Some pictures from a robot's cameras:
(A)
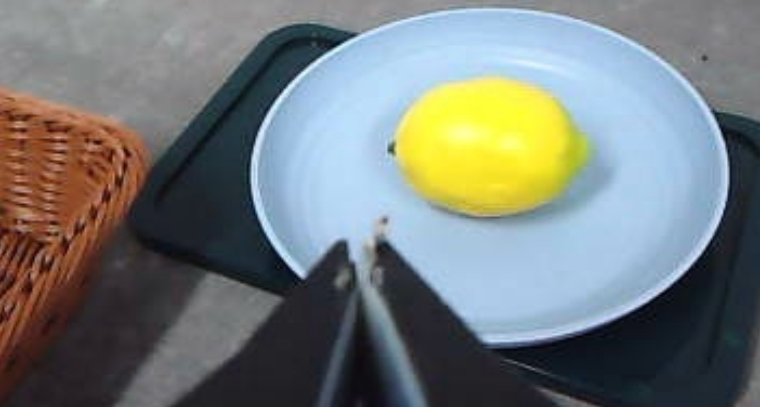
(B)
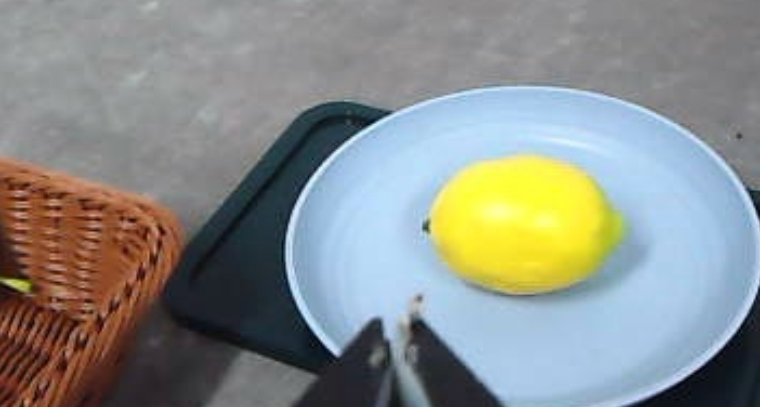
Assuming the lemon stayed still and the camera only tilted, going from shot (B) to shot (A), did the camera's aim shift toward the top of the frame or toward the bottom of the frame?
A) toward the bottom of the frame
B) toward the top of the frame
A
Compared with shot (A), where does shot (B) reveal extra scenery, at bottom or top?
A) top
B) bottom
A
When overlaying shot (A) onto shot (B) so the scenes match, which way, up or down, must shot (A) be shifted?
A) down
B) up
A
